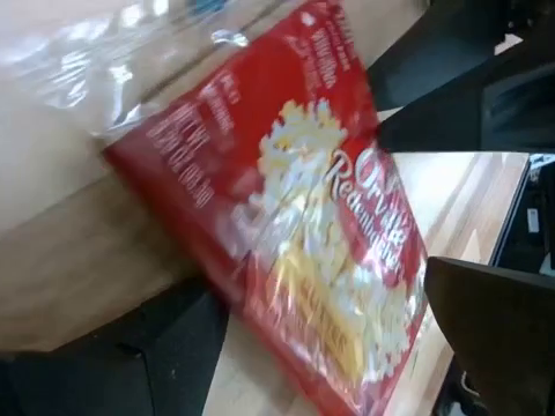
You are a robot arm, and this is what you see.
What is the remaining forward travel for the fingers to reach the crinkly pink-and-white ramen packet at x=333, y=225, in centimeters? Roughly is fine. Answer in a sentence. I can't tell, because I don't see any crinkly pink-and-white ramen packet.
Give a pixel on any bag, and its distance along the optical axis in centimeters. x=311, y=231, 12cm
